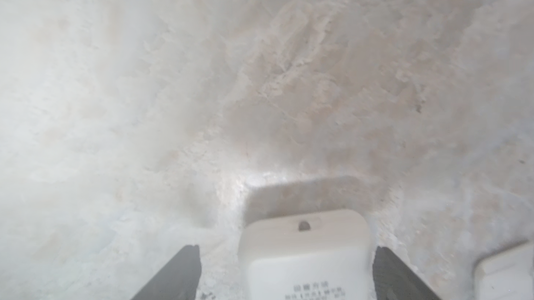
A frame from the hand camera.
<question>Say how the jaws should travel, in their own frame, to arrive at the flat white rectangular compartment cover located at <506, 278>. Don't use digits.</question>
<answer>right by one hundred twenty-three millimetres; down by forty-eight millimetres; forward by twenty-one millimetres</answer>
